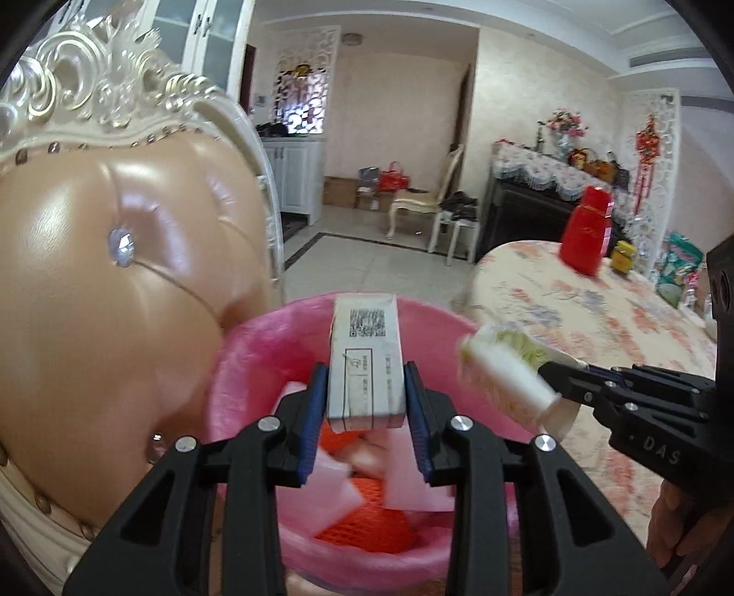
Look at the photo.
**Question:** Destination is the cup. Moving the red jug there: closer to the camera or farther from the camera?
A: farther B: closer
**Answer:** B

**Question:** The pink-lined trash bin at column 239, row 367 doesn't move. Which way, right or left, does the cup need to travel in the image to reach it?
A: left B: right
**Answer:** A

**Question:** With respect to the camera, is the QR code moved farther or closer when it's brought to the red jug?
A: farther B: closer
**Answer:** A

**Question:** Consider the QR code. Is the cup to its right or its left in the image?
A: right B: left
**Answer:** A

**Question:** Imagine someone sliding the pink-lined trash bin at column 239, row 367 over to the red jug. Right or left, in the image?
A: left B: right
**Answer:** B

